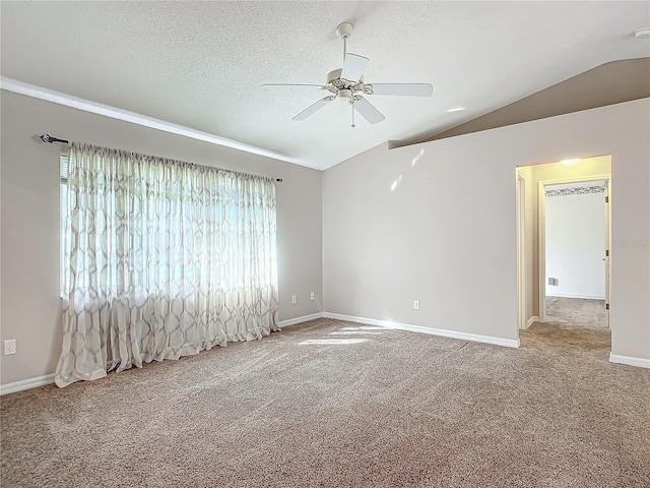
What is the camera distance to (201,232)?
164 inches

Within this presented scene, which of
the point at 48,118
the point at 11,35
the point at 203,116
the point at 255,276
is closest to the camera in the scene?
the point at 11,35

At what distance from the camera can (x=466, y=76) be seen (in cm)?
373

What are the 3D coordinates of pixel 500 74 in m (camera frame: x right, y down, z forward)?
(1.94, -1.87, 3.80)

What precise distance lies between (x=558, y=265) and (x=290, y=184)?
6650 mm

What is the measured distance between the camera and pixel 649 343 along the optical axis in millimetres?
3465

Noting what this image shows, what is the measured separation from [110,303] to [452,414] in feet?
10.7

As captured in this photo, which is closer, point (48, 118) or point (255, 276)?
point (48, 118)

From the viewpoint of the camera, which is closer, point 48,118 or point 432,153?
point 48,118

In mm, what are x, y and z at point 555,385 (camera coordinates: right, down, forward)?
(2021, 1244, 3016)

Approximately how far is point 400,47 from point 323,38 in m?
0.77

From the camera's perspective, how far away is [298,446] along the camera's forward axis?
2.13 m

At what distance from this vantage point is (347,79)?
2.53 m

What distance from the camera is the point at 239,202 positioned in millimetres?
4586

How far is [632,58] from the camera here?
3.94m

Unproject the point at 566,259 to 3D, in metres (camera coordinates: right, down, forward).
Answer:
(5.53, 0.36, 7.88)

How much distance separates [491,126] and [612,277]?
2406mm

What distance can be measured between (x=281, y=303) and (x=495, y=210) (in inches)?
128

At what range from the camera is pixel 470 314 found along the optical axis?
4.48 m

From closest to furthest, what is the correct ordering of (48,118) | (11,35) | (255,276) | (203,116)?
(11,35)
(48,118)
(203,116)
(255,276)

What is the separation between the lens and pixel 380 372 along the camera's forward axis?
3.36 meters

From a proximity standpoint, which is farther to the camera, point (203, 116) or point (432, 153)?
point (432, 153)

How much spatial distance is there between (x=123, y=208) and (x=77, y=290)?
885mm
